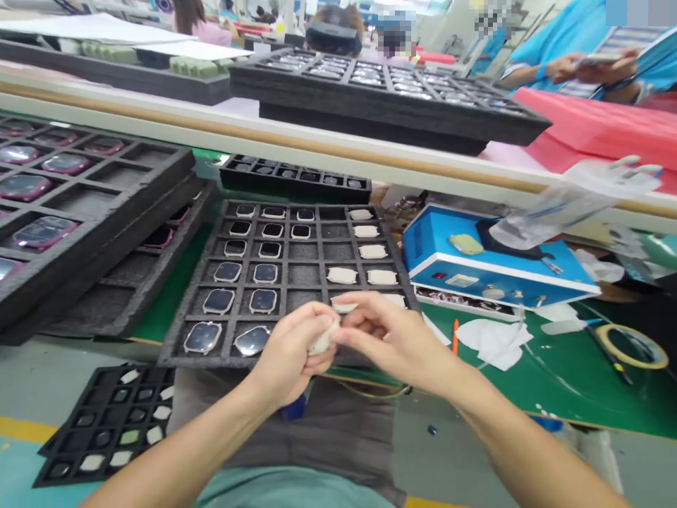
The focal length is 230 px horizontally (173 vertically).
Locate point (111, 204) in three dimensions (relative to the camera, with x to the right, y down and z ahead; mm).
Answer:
(-272, -78, 242)

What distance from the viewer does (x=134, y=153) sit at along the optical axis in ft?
1.05

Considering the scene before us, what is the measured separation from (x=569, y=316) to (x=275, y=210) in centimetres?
67.9

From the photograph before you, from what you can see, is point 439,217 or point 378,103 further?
point 439,217

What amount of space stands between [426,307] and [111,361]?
118.8cm

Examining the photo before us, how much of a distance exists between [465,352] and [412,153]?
0.41 m

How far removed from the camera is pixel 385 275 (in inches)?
16.65

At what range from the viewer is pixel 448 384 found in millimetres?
204

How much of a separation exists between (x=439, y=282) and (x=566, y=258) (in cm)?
20.0

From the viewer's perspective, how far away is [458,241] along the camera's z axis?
0.38 metres

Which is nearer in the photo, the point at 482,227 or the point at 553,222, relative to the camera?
the point at 553,222

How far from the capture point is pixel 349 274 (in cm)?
41.3

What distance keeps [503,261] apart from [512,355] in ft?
0.69

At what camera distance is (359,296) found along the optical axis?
23.4 centimetres

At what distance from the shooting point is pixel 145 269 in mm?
294

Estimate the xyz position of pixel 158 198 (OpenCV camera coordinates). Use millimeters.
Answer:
(-262, -107, 302)

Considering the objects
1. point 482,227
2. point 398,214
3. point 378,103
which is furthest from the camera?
point 398,214

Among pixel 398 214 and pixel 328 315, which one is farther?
pixel 398 214

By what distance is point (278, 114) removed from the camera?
0.34 metres

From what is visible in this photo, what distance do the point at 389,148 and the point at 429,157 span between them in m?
0.06

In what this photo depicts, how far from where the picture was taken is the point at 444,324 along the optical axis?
432 mm

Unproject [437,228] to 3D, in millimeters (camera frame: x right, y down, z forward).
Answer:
(166, -56, 414)

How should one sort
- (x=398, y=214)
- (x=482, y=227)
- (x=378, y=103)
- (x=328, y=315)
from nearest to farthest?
(x=328, y=315)
(x=378, y=103)
(x=482, y=227)
(x=398, y=214)
